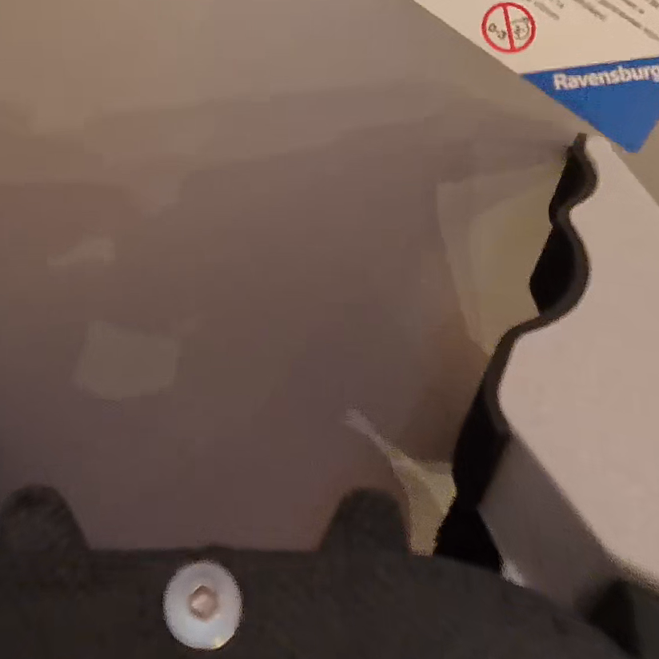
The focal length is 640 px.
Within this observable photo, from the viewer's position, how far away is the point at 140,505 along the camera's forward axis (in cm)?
13.4

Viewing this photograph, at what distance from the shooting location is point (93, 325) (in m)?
0.129

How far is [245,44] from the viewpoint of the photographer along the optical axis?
13.1 centimetres

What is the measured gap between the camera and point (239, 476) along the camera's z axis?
13.8cm

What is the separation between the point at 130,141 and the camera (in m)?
0.127

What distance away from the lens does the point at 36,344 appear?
0.417 feet
